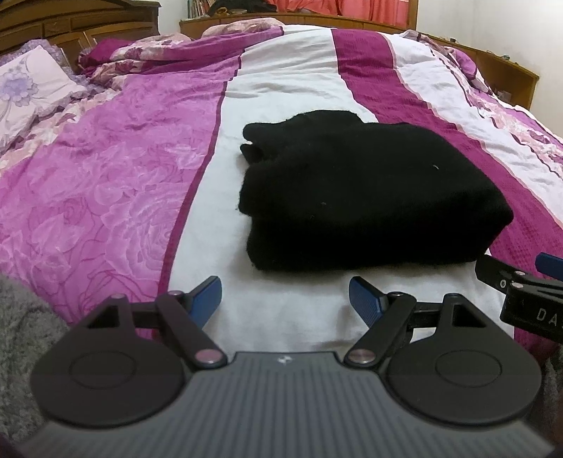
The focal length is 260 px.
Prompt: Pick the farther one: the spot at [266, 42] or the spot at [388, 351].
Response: the spot at [266, 42]

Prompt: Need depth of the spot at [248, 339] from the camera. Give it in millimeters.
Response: 143 millimeters

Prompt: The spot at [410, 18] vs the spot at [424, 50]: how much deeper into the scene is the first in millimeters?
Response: 1331 millimeters

